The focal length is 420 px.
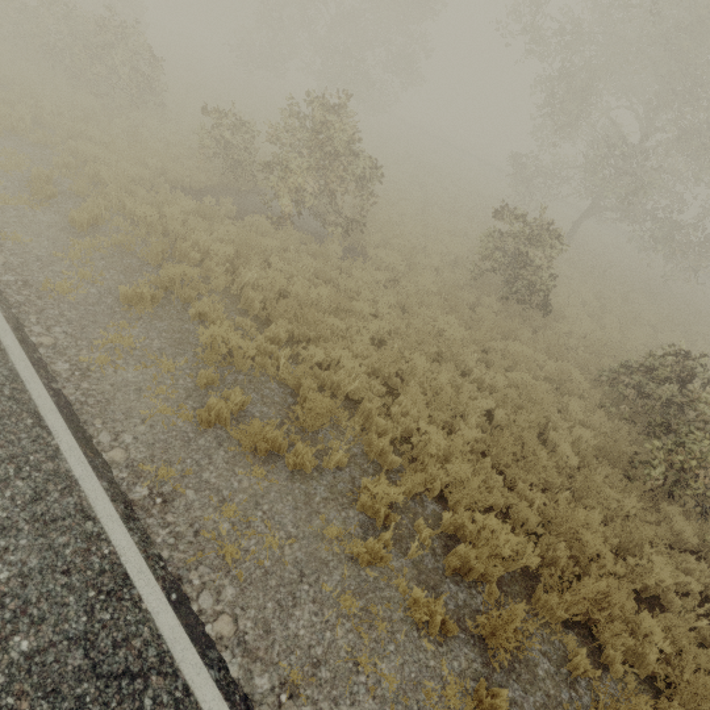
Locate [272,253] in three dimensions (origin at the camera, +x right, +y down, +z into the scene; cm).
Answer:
(-211, -263, 1089)

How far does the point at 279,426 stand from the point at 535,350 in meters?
8.07

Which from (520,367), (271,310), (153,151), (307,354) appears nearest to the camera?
(307,354)

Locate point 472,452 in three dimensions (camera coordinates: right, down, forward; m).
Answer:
(2.10, 1.74, 7.46)

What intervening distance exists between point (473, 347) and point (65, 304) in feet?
26.7

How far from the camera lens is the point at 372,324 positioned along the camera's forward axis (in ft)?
29.4

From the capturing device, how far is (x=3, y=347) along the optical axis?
5.56 meters

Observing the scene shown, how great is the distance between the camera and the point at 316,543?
500 cm

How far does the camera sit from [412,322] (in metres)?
10.2

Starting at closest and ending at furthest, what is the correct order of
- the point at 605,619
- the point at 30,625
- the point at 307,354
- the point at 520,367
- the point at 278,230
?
the point at 30,625
the point at 605,619
the point at 307,354
the point at 520,367
the point at 278,230

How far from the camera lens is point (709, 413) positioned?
23.8 feet

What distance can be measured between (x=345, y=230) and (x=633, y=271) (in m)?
20.7

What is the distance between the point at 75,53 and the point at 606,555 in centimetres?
2271

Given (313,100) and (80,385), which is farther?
(313,100)

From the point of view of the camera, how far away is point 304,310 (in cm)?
867

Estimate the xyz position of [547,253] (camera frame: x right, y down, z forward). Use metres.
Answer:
(5.49, -2.90, 11.91)

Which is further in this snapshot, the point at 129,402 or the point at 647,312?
the point at 647,312

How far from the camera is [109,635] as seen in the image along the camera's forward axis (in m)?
3.55

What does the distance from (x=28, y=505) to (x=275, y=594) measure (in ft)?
8.48

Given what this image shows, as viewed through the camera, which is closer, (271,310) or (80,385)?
(80,385)

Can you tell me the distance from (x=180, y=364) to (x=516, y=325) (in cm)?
879

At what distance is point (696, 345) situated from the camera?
641 inches
